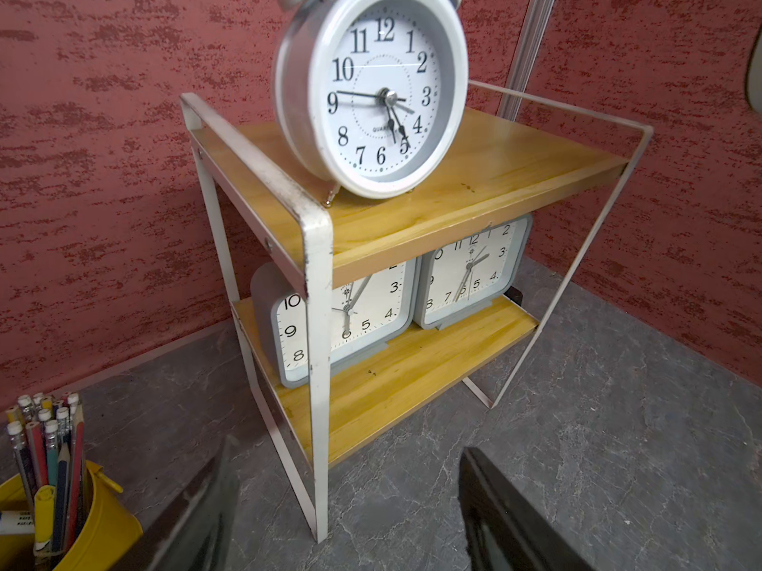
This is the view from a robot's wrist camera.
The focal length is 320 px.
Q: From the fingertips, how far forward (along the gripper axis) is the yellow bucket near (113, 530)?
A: 9.6 cm
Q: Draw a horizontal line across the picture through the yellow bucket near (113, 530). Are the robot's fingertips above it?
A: yep
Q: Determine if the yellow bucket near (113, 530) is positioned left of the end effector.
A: yep
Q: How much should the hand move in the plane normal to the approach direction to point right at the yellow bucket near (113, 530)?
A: left: 20.3 cm / down: 21.8 cm
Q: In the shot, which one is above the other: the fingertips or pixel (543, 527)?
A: the fingertips
